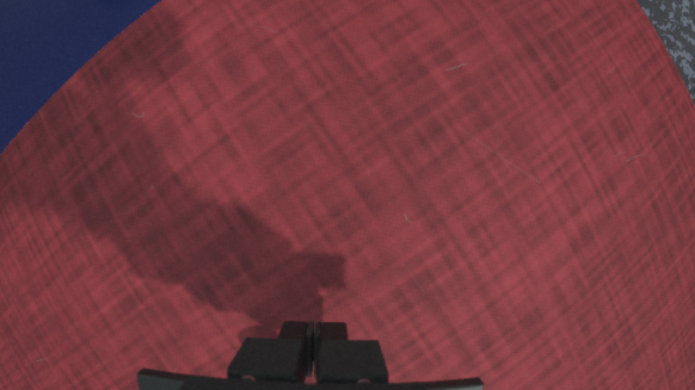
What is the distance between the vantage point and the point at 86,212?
7.06 inches

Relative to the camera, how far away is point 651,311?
0.613ft

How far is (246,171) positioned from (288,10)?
0.284ft

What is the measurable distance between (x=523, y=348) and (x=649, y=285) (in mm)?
99

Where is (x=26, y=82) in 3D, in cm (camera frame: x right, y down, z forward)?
(-127.4, -45.4, 110.4)

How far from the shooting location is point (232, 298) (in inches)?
7.13

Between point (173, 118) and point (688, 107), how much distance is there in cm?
32.7

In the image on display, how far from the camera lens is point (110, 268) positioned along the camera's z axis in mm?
180

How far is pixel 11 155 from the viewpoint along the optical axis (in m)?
0.18

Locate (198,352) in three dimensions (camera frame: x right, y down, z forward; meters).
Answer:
(-0.078, 0.084, 0.181)

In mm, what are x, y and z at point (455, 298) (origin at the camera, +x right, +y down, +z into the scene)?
(55, 52, 184)

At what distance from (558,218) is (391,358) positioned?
0.12m

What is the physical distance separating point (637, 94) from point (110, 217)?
31.8 cm

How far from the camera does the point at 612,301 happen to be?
18.6 centimetres

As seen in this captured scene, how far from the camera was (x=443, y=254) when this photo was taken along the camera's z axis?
183 mm

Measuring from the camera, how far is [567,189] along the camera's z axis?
0.18 m

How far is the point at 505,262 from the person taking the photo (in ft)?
0.60

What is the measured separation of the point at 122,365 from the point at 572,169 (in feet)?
0.91
